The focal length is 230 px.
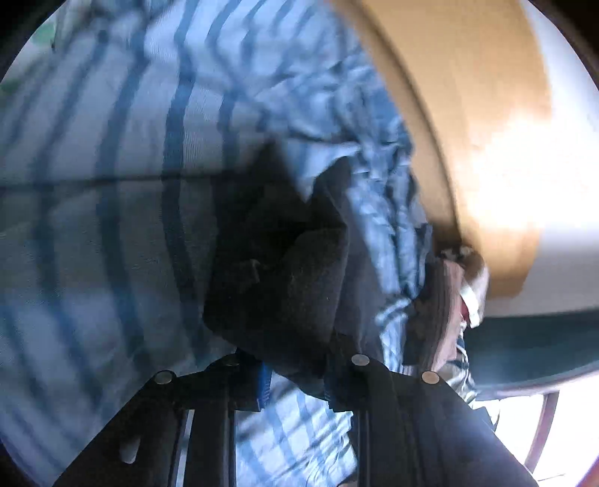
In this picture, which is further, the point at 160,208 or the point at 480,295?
the point at 480,295

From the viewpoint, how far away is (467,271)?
1.972 feet

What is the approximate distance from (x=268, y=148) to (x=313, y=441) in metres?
0.353

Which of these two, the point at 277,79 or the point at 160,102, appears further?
the point at 277,79

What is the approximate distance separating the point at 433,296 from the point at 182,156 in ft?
1.756

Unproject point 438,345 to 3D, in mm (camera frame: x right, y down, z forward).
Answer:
(327, 212, 428)

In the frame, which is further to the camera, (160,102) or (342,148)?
(342,148)

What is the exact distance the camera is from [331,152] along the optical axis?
238 mm

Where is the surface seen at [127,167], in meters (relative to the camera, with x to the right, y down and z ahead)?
(-0.099, -0.050, 0.100)

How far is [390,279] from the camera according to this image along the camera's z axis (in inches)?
16.21

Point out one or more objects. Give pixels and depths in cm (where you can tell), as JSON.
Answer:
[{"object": "blue-striped bedspread", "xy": [112, 224], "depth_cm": 9.8}, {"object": "curved wooden bed board", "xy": [467, 112], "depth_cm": 32.9}, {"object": "folded dark navy garment", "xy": [292, 270]}]

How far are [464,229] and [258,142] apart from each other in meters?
0.719

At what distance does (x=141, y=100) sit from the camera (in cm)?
10.1

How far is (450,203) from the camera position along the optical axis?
57.0cm

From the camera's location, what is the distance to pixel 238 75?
5.99 inches

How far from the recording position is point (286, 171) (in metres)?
0.195

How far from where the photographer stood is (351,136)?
0.930 ft
